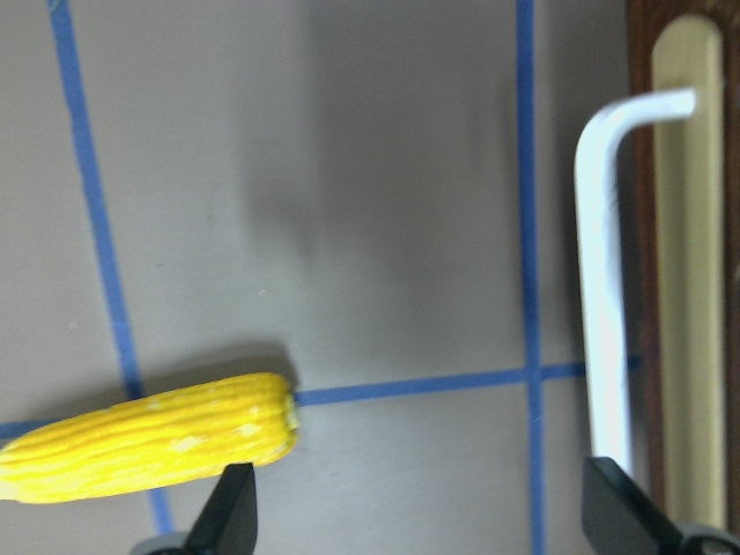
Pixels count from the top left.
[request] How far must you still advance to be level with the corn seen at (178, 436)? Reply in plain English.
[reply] Along the gripper's pointing direction, the corn seen at (178, 436) lies ahead of the fingertips by 11 centimetres.
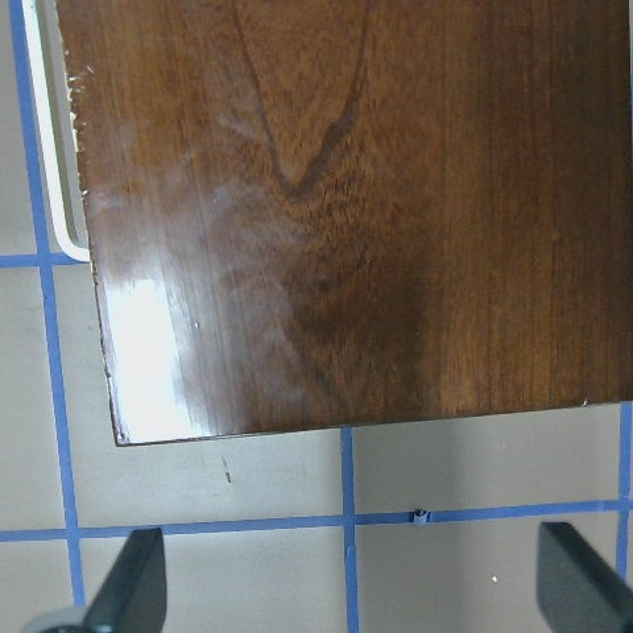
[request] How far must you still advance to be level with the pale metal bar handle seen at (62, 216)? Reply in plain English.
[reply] Along the gripper's pointing direction, the pale metal bar handle seen at (62, 216) lies ahead of the fingertips by 18 centimetres.
